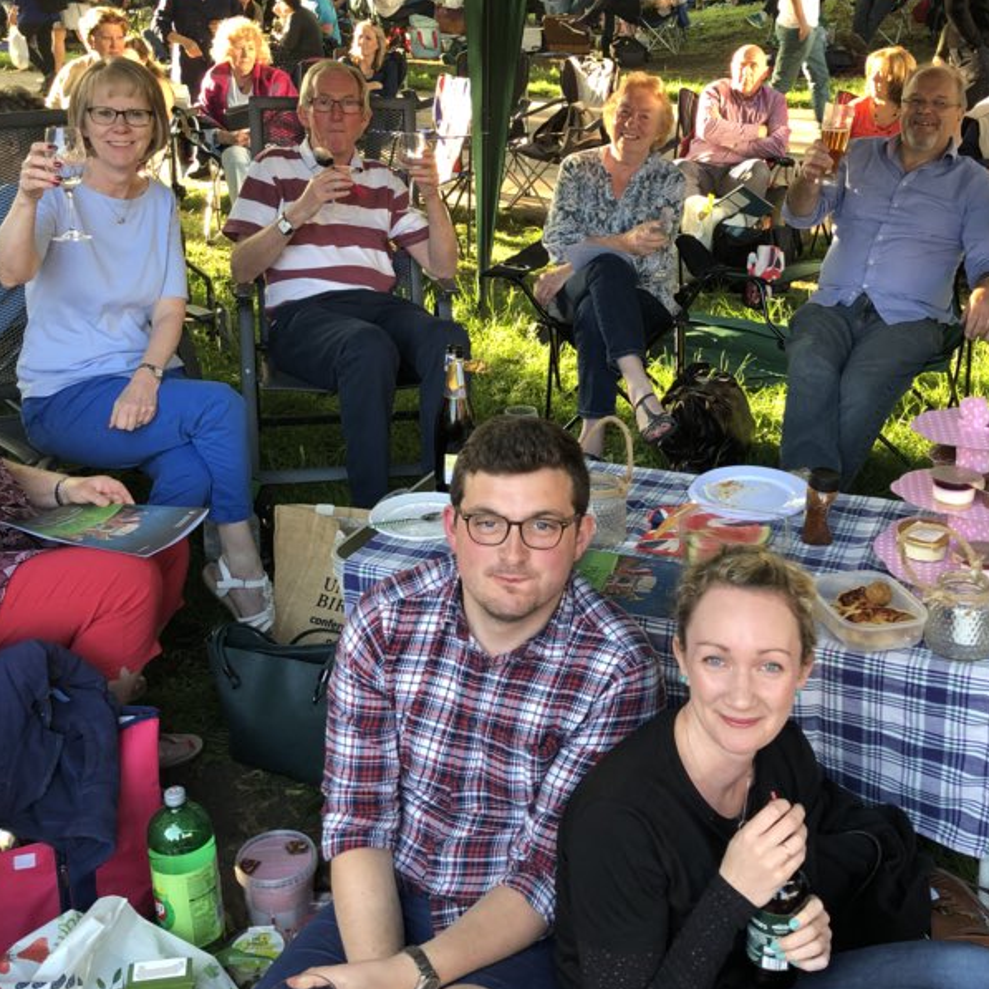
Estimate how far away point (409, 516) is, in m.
2.92
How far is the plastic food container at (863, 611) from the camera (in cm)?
248.6
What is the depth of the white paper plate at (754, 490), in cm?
299.2
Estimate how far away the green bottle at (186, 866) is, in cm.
252.1
